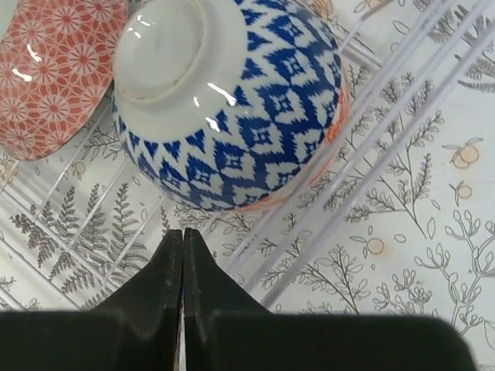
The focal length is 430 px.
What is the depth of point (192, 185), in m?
0.181
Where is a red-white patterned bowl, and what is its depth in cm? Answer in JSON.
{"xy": [25, 23], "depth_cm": 18.1}
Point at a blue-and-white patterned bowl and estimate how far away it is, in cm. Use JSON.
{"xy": [226, 66], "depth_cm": 16.4}
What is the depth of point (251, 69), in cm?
16.2
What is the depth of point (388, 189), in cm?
23.7
